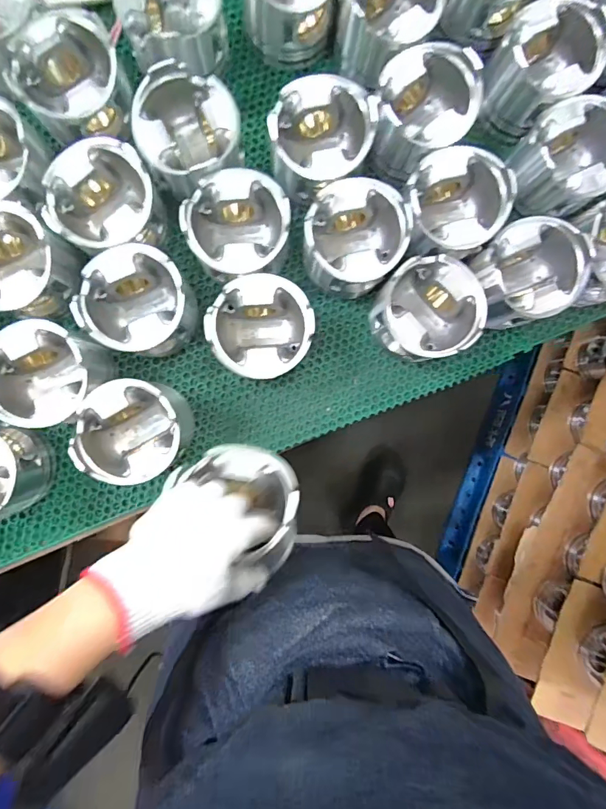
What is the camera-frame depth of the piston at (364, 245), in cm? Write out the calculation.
Edges: (357, 176), (357, 298)
Physical size parallel to the image plane: about 14.4 cm
Size in the image = 298 - 176 = 122 px
Focal length: about 420 px
Depth = focal length * physical size / size in the image = 420 * 14.4 / 122 = 49.6 cm
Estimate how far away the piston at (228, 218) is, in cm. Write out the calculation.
Edges: (229, 168), (228, 281)
Physical size parallel to the image plane: about 13.2 cm
Size in the image = sqrt((229 - 228)^2 + (281 - 168)^2) = 113 px
Depth = focal length * physical size / size in the image = 420 * 13.2 / 113 = 49.1 cm
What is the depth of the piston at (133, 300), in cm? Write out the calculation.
Edges: (69, 306), (198, 307)
Physical size parallel to the image plane: about 15.1 cm
Size in the image = sqrt((198 - 69)^2 + (307 - 306)^2) = 129 px
Depth = focal length * physical size / size in the image = 420 * 15.1 / 129 = 49.2 cm
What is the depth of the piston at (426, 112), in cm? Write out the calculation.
Edges: (405, 49), (405, 181)
Physical size parallel to the image plane: about 15.8 cm
Size in the image = 181 - 49 = 132 px
Depth = focal length * physical size / size in the image = 420 * 15.8 / 132 = 50.3 cm
